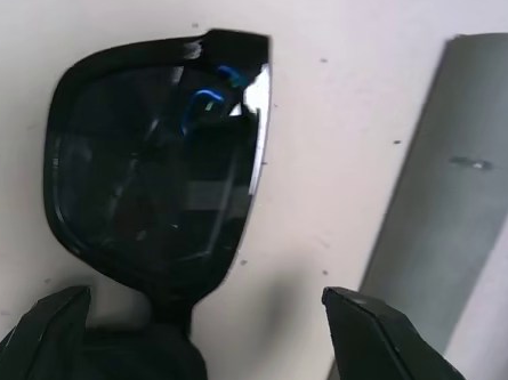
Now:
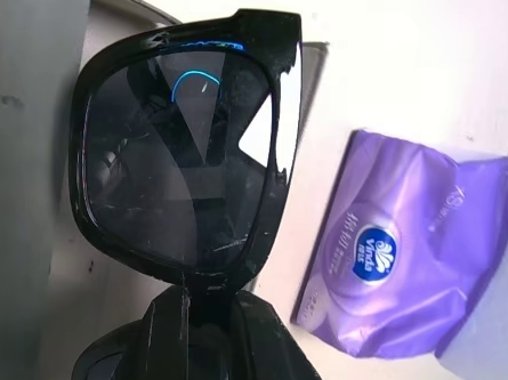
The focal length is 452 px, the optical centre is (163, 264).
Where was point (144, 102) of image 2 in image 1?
moved
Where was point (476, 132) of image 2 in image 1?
out of view
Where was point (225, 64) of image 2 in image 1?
moved
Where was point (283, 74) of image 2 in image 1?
moved
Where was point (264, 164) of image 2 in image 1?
moved
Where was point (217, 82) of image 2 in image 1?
moved
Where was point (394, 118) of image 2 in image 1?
out of view
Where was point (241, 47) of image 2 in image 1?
moved
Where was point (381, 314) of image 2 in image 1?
out of view
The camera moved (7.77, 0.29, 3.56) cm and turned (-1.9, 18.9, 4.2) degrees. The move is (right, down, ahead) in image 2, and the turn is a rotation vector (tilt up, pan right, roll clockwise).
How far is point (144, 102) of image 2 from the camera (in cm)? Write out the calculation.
Match in image 1: it moved, so can't triangulate
Depth by eye: about 10.4 cm
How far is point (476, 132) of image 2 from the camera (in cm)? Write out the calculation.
Match in image 1: out of view, so can't triangulate
Depth by eye: about 31.8 cm
